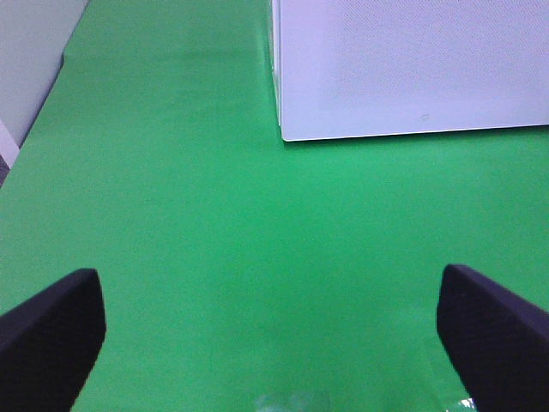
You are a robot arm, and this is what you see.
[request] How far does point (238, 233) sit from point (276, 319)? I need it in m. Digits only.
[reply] 0.105
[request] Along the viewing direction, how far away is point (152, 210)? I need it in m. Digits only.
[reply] 0.481
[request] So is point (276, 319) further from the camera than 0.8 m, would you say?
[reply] No
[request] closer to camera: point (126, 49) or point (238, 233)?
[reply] point (238, 233)
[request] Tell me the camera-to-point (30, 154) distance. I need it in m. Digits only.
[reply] 0.545
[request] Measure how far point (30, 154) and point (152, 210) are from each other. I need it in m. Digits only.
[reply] 0.197
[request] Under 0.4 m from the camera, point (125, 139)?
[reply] No
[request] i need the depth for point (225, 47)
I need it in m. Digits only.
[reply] 0.701
